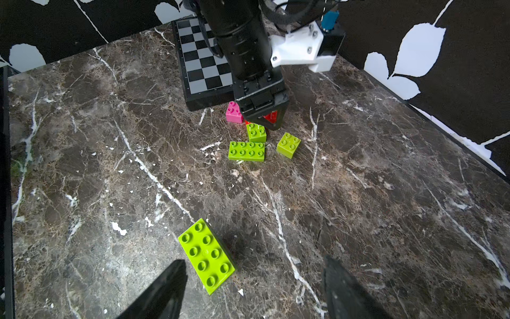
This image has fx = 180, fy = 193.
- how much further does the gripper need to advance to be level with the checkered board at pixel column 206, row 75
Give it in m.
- It's 0.349 meters.
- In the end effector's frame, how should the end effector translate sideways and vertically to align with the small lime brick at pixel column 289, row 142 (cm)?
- You'd move 6.2 centimeters to the right and 2.1 centimeters down.
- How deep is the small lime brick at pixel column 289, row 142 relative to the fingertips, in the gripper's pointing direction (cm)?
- About 23.5 centimeters along the axis.
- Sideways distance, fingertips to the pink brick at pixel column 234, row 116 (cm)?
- Best guess: 3.8 centimeters to the left.
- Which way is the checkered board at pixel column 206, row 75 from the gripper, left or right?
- Left, I think.
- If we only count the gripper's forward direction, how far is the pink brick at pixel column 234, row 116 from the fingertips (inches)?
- Around 11.1 inches to go.
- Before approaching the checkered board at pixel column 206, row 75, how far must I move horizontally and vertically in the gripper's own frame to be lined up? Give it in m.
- To center the checkered board at pixel column 206, row 75 on the tool axis, the gripper moves 0.101 meters to the left and 0.075 meters up.
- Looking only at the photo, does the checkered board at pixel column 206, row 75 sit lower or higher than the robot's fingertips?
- In the photo, the checkered board at pixel column 206, row 75 appears higher than the robot's fingertips.
